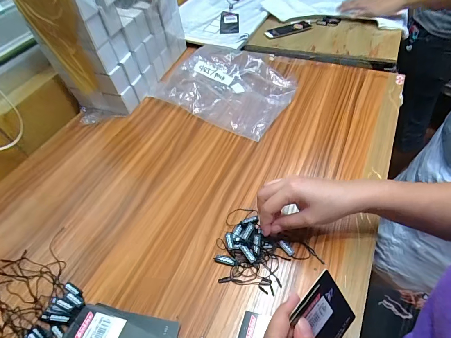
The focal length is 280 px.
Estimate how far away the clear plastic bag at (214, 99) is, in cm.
58.3
